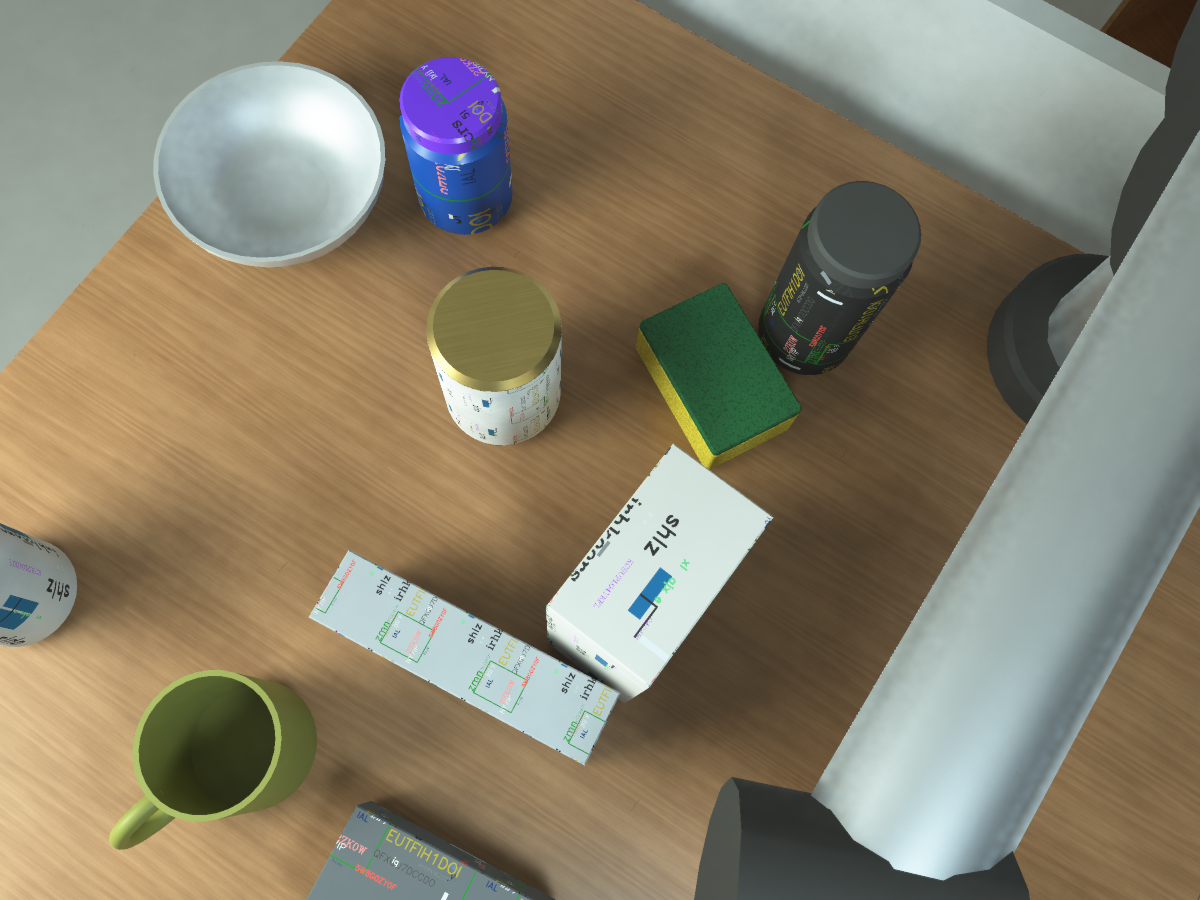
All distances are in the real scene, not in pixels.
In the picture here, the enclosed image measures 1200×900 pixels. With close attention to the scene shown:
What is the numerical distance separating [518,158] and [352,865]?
0.462 m

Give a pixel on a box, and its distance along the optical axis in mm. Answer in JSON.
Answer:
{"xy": [466, 656], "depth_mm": 525}

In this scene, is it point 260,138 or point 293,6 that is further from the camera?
point 293,6

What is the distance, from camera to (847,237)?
53.9 cm

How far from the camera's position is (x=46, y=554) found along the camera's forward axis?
1.897 ft

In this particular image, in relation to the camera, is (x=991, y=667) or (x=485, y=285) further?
(x=485, y=285)

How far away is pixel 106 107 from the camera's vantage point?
1.561 m

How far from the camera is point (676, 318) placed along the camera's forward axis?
63.5 cm

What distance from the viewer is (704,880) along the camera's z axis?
41.8 cm

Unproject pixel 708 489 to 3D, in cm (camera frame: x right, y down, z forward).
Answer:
(5.1, 1.8, 47.4)

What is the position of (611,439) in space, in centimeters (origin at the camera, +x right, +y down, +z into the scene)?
(0.7, -0.7, 65.3)

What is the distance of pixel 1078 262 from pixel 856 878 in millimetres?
468

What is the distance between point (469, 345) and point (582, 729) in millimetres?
211

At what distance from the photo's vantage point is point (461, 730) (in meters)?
0.598

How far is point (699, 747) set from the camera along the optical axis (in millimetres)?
601

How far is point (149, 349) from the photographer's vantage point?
2.153 ft

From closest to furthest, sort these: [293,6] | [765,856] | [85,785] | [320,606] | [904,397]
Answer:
[765,856]
[320,606]
[85,785]
[904,397]
[293,6]

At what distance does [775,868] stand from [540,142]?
51.9 centimetres
